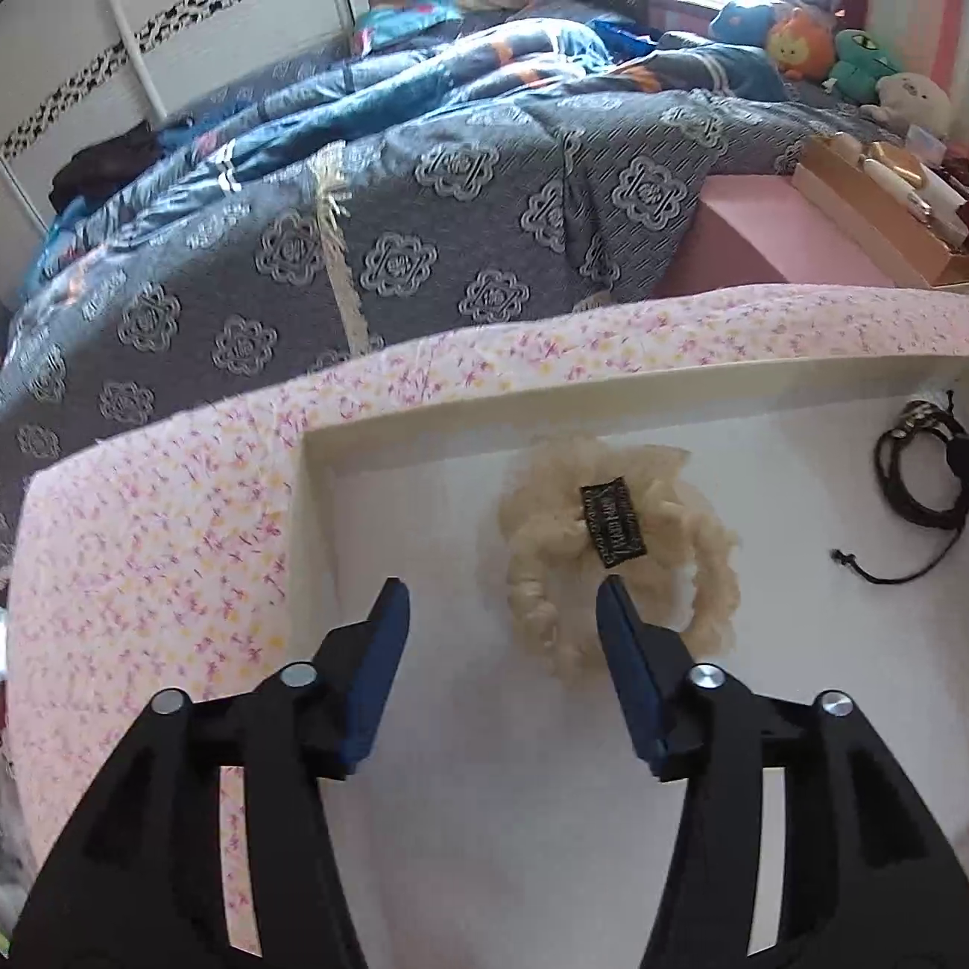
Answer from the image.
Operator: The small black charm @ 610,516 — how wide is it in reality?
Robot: 15 millimetres.
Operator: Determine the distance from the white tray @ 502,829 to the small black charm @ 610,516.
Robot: 106 millimetres.
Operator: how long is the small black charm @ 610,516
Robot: 24 millimetres.
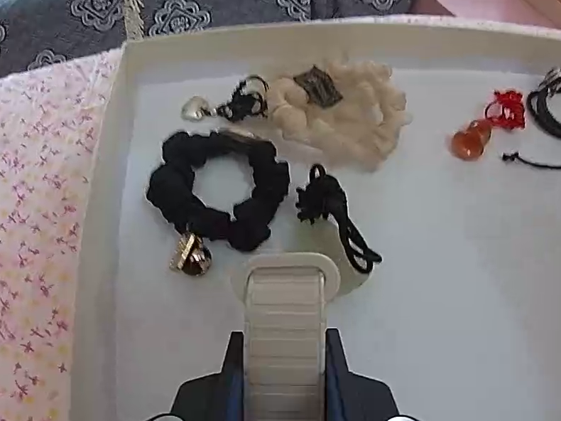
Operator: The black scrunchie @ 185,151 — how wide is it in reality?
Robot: 55 millimetres.
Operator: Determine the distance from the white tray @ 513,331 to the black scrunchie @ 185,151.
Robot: 163 millimetres.
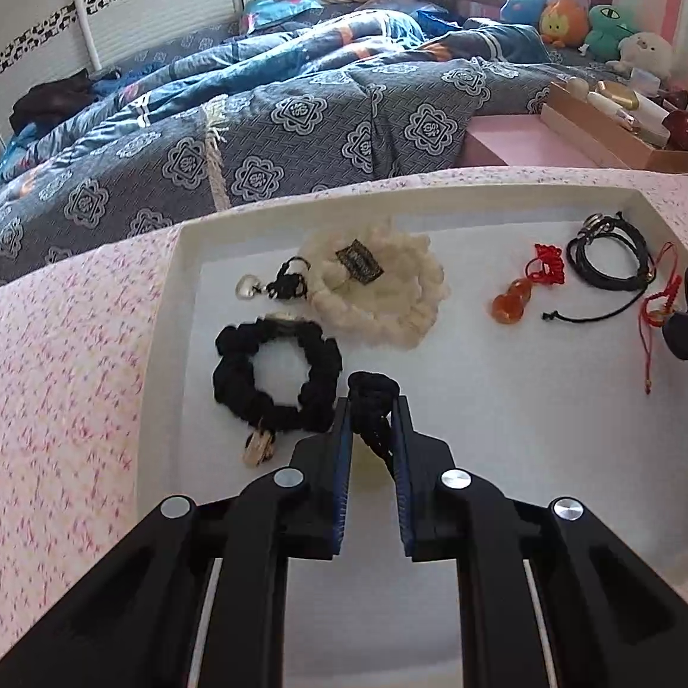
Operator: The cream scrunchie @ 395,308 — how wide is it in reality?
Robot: 68 millimetres.
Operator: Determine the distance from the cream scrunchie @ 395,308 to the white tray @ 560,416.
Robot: 99 millimetres.
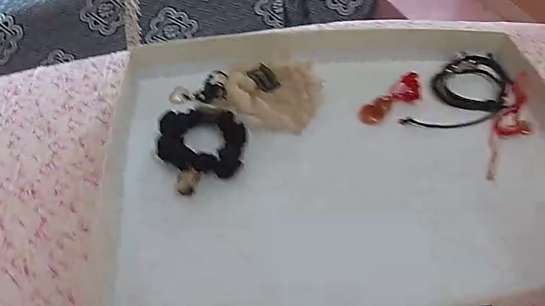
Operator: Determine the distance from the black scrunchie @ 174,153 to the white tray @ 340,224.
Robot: 112 millimetres.
